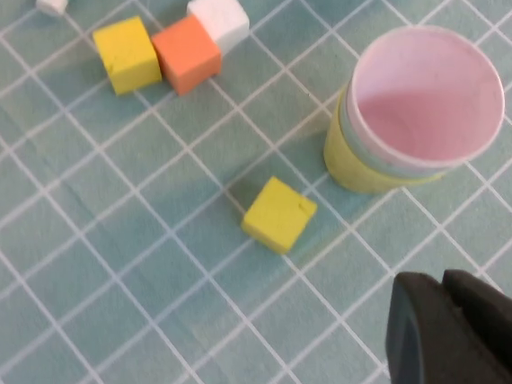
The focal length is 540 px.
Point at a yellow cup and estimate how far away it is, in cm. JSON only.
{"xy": [347, 168], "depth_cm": 33.4}
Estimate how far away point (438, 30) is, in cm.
28.2
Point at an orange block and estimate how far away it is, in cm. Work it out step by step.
Location: (189, 56)
Opposite edges: (170, 26), (203, 80)
Apparent size = √((203 − 170)² + (80 − 26)²) = 63 px
Actual size ≈ 4.3 cm
Distance from the camera = focal length × actual size / apparent size = 540 × 4.3 / 63 = 36.9 cm
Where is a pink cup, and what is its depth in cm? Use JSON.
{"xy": [425, 110], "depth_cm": 33.9}
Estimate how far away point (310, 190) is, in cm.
38.1
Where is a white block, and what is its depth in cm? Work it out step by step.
Location: (217, 8)
Opposite edges: (206, 29), (239, 2)
Apparent size = √((239 − 206)² + (29 − 2)²) = 43 px
Actual size ≈ 3.1 cm
Distance from the camera = focal length × actual size / apparent size = 540 × 3.1 / 43 = 38.9 cm
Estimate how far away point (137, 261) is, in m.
0.365
